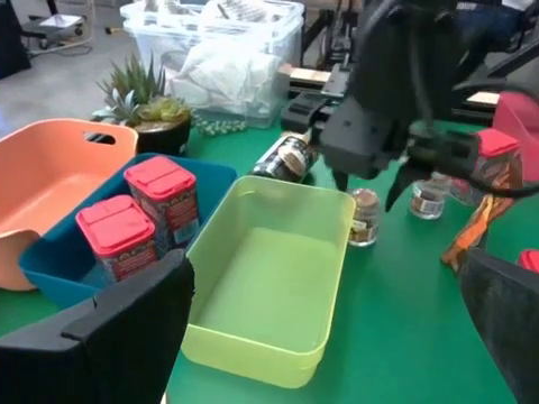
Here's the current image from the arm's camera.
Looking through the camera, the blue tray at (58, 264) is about 324 mm away.
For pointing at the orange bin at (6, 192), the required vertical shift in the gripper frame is down.
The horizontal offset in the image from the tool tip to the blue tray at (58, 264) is 221 mm to the left.
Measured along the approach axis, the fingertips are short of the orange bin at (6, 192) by 286 mm.
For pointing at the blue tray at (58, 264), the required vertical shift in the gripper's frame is down.
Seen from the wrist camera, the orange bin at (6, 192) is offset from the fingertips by 332 mm to the left.
